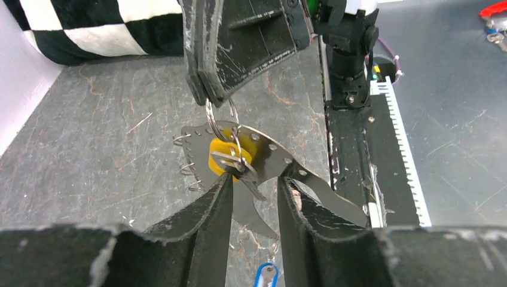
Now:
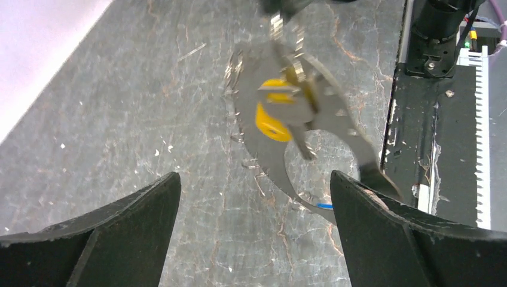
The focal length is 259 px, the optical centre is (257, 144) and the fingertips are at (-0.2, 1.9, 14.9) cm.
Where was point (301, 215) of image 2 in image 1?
[272, 259]
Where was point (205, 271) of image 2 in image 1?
out of view
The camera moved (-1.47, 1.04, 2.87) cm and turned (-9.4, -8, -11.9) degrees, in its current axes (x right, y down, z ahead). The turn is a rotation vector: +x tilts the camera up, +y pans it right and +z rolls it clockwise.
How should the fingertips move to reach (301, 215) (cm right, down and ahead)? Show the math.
Match in image 1: (272, 259)
Lens distortion: small
Corrected for the turn = (272, 259) rotated by (9.4, 8, 11.9) degrees = (288, 217)
Shift in x = 288 − 301 = -13 px
Pixels from centre = 288 − 257 = 31 px
Depth = (focal length × move right − pixels from centre × move ahead) / shift = (259 × (-1.47) − 31 × 2.87) / (-13) = (-380.73 − 88.97) / (-13) = -469.7 / (-13) = 36.1 cm
Right of the camera = (x − centre x) × depth / focal length = (301 − 257) × 36.1 / 259 = 6.1 cm
Down from the camera = (y − centre y) × depth / focal length = (215 − 144) × 36.1 / 259 = 9.9 cm
Offset = (right, down, depth) − fingertips = (6.1, 9.9, 36.1) − (-0.2, 1.9, 14.9) = (6.3, 8.0, 21.2) cm
Would closing now pinch that exact spot? no
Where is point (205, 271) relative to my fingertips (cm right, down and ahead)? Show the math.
Match in image 1: out of view, so can't triangulate
Depth by eye ≈ 34.5 cm
Right of the camera = (x − centre x) × depth / focal length = (205 − 257) × 34.5 / 259 = -6.9 cm
Down from the camera = (y − centre y) × depth / focal length = (271 − 144) × 34.5 / 259 = 16.9 cm
Offset = (right, down, depth) − fingertips = (-6.9, 16.9, 34.5) − (-0.2, 1.9, 14.9) = (-6.7, 15.0, 19.6) cm
Would closing now pinch that exact spot? no
